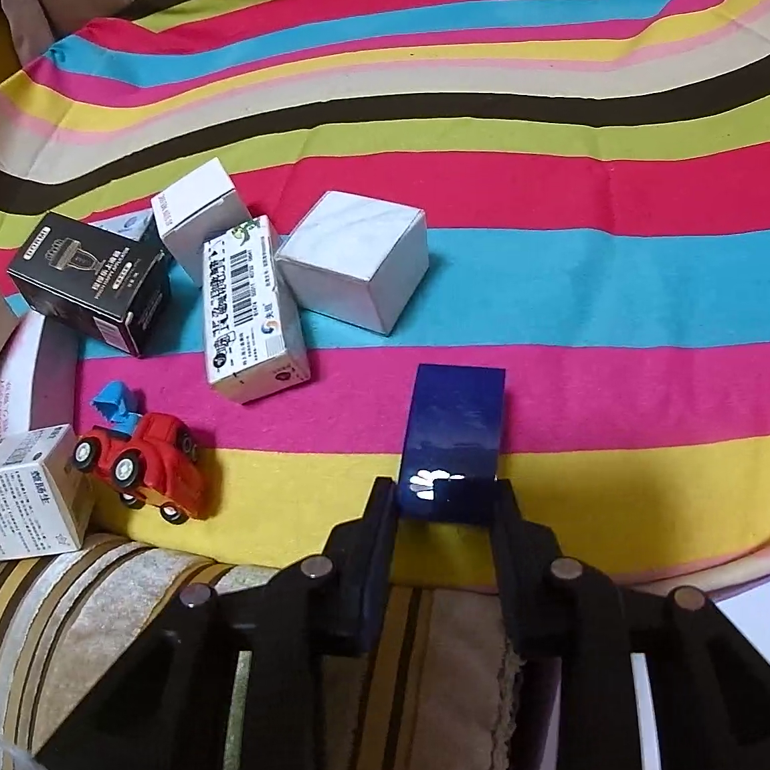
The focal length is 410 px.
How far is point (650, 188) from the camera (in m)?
0.195
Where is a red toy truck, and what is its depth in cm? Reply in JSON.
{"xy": [144, 465], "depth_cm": 10.6}
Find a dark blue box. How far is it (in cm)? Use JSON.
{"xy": [453, 434], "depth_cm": 11.9}
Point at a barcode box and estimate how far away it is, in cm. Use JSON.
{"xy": [251, 310], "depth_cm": 13.8}
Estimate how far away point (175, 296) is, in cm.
17.5
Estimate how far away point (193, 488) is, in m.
0.122
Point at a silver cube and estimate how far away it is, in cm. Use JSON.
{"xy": [357, 271], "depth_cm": 13.2}
